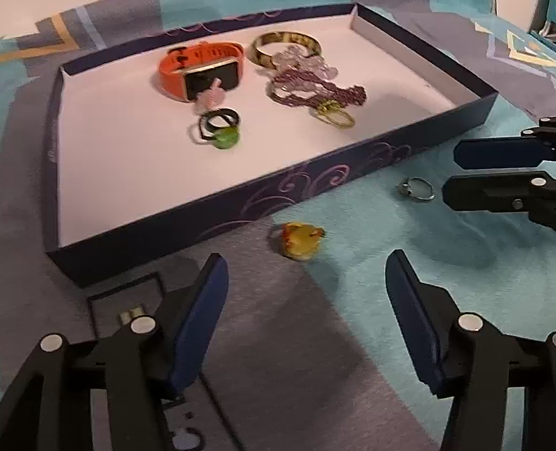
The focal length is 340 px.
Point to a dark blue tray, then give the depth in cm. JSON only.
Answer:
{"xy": [249, 203], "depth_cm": 15.2}

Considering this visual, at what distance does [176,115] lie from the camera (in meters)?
0.210

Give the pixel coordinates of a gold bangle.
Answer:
(284,45)

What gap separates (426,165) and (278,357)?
14.5cm

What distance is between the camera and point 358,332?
5.36 inches

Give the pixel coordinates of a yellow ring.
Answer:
(301,241)

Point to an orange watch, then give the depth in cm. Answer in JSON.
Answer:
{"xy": [195, 67], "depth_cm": 20.2}

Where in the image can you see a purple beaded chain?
(314, 92)

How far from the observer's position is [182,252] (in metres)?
0.156

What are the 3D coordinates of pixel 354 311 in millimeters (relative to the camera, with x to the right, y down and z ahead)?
(33, 39, 142)

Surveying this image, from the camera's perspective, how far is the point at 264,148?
19.5 centimetres

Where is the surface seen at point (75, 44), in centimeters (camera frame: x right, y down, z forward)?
(-22.4, -18.1, 27.3)

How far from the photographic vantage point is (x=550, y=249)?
0.507 feet

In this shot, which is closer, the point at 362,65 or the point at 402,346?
the point at 402,346

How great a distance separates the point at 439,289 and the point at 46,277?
6.79 inches

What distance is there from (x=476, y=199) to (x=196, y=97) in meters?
0.186

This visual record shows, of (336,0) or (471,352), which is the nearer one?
(471,352)

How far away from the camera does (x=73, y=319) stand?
13.0cm

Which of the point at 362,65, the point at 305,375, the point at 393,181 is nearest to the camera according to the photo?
the point at 305,375

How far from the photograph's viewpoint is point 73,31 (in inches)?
10.22

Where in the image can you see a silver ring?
(415,189)

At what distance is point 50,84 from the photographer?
0.776 feet

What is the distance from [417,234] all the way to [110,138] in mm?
196
